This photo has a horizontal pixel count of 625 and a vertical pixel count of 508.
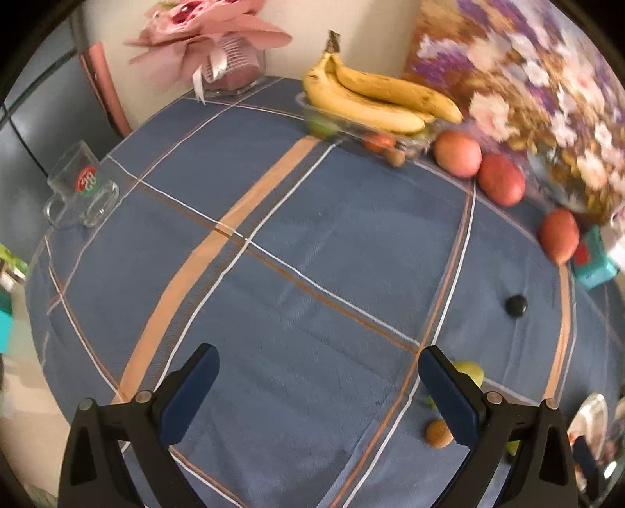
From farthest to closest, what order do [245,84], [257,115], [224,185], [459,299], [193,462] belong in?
[245,84]
[257,115]
[224,185]
[459,299]
[193,462]

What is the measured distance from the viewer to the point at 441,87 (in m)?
0.24

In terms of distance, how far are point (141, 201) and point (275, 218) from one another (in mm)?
202

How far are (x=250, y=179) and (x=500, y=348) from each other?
341mm

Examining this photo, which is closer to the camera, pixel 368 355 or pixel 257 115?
pixel 368 355

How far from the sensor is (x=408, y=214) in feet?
0.81

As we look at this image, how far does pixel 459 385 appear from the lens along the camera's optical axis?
0.07 metres

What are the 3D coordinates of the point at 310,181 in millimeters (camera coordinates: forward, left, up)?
(262, 6, 106)

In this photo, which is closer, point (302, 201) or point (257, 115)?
point (302, 201)

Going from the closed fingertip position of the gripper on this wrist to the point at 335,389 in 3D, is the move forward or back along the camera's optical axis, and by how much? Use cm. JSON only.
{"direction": "forward", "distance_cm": 4.8}

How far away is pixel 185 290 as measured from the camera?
20.7 cm

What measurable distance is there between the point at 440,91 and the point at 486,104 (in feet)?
0.24

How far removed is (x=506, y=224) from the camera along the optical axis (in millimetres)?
250

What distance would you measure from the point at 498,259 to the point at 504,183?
0.366 ft

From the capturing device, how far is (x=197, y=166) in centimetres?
27.7

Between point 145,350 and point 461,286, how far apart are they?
32.1 cm

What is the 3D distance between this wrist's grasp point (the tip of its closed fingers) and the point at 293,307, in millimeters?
77

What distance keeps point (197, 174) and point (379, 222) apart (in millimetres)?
238

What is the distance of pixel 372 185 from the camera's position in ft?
0.86

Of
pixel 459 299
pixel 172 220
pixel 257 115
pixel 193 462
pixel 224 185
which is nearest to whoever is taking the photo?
pixel 193 462

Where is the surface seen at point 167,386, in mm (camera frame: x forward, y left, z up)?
(68, 53, -40)

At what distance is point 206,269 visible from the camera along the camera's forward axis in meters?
0.22

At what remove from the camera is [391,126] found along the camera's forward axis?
0.769 ft

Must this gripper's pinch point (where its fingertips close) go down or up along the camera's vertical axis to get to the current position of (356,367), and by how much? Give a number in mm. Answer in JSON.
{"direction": "down", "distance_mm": 42}

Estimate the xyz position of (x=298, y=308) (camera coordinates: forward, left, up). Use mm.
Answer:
(205, 15, -29)

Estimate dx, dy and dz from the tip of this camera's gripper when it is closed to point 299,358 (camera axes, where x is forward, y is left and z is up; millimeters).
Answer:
(57, 13, -34)

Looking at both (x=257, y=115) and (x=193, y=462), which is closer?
(x=193, y=462)
